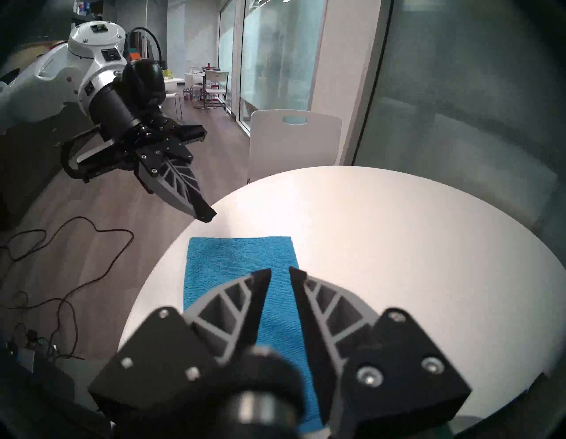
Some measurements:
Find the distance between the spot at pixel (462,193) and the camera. About 55.6 cm
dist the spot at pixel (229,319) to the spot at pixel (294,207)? About 33.0 cm
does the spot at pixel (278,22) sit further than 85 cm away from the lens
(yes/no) Yes
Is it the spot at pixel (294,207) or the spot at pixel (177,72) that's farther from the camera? The spot at pixel (177,72)
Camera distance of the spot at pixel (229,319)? About 7.8 cm
